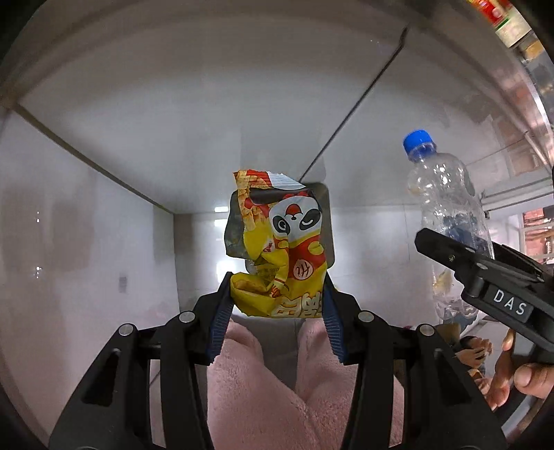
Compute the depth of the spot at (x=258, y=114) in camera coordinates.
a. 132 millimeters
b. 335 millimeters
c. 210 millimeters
c
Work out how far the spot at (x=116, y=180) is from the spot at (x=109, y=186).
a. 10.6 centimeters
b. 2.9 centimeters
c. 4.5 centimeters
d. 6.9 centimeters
c
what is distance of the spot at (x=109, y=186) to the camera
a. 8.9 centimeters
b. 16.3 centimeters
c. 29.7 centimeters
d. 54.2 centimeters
c
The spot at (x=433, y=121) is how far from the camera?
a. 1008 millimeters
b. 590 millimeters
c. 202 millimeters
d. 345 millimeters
c
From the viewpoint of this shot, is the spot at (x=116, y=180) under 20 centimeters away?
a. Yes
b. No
b
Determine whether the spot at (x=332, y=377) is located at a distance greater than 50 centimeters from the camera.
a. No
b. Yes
a
